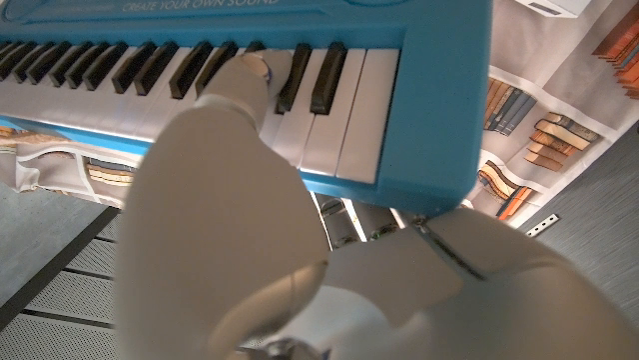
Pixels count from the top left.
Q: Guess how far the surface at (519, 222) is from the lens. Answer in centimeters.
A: 66.2 centimeters.
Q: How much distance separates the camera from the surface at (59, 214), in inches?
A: 46.3 inches.
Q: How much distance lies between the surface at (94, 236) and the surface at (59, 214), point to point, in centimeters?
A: 23.2 centimeters.
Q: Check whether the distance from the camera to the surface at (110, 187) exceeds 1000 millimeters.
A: No.
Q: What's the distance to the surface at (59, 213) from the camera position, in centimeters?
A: 117.6 centimeters.
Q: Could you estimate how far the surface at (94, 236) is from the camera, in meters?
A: 1.358 meters.
